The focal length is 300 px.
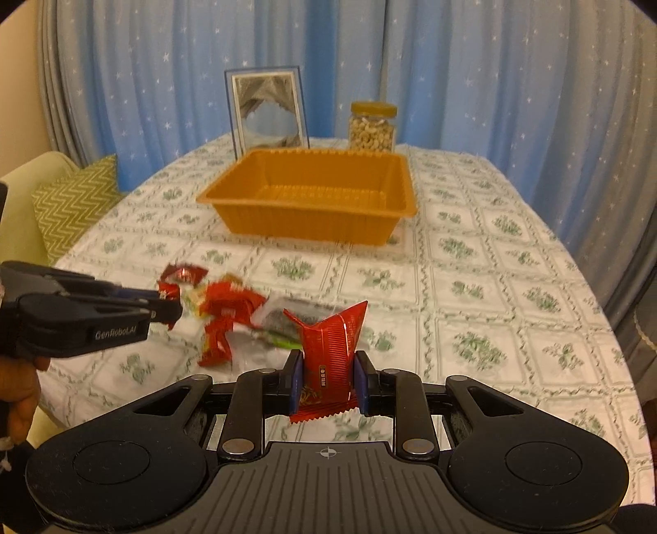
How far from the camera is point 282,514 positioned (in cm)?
3.9

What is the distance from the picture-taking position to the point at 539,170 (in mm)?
799

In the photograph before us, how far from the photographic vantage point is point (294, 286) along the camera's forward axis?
1.075 ft

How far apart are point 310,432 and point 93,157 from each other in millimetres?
1459

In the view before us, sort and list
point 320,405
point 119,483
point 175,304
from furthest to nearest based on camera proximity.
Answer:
point 175,304
point 320,405
point 119,483

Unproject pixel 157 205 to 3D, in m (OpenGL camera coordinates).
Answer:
(-0.316, 0.146, -0.496)

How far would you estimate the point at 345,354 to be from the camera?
132 millimetres

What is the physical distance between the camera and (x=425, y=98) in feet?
2.509

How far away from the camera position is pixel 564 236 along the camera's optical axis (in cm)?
85.4

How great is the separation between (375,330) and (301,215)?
16.6cm

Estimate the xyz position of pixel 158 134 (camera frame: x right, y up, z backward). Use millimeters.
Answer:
(-634, 560, -927)

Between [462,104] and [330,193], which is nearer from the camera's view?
[330,193]

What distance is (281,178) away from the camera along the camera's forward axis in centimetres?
51.9

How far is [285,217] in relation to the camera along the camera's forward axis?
36.6cm

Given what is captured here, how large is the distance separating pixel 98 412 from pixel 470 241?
48.3 cm

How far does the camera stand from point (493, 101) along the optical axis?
659 mm

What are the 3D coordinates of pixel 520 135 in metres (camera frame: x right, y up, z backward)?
(0.615, 0.473, -0.753)

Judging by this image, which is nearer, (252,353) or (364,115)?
(252,353)

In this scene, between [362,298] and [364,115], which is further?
[364,115]

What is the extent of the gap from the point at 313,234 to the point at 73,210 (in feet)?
3.167

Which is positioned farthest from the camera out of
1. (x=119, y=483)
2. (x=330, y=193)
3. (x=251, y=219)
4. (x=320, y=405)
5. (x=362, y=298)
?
(x=330, y=193)

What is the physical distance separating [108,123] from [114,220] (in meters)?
0.905

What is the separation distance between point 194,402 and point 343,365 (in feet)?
0.235
